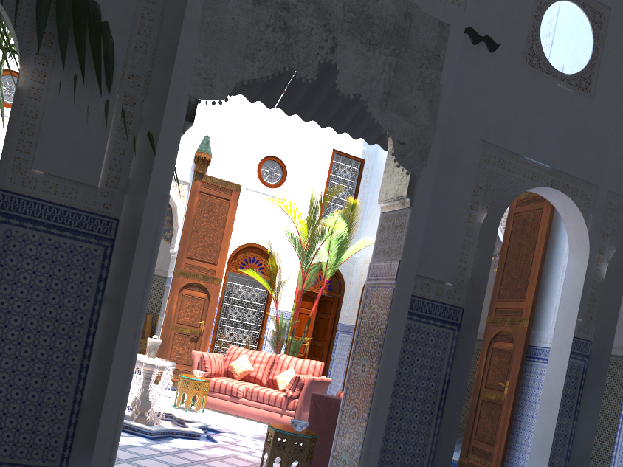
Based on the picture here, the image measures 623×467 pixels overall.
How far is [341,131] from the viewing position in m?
4.01

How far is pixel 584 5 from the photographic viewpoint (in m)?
3.90

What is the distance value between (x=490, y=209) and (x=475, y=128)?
427 millimetres

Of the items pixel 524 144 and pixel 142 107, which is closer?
pixel 142 107

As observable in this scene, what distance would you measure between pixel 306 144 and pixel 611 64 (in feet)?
15.3

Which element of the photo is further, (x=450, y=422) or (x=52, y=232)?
(x=450, y=422)

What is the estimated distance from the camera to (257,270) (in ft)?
24.2

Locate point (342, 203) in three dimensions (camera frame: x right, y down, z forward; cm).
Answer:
(51, -47, 1100)

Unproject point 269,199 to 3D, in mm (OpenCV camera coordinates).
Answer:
(-463, -364, 7312)

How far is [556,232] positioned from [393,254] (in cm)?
282

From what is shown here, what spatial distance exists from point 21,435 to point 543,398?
2728mm

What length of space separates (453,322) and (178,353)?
4628 millimetres

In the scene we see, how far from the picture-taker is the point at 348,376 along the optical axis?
123 inches

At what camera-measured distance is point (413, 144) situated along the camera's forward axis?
3030mm

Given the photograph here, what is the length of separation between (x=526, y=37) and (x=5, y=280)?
2911 mm

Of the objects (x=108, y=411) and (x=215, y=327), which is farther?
(x=215, y=327)

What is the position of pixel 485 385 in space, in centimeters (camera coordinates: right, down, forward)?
(150, 131, 546)

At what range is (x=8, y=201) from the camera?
258 centimetres

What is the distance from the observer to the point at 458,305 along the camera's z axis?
342 centimetres

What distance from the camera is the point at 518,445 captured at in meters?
5.01

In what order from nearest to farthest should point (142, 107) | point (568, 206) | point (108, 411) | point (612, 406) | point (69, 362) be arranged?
point (108, 411) → point (69, 362) → point (142, 107) → point (568, 206) → point (612, 406)

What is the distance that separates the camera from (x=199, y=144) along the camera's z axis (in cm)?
768

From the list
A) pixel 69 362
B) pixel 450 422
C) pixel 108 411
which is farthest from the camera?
pixel 450 422
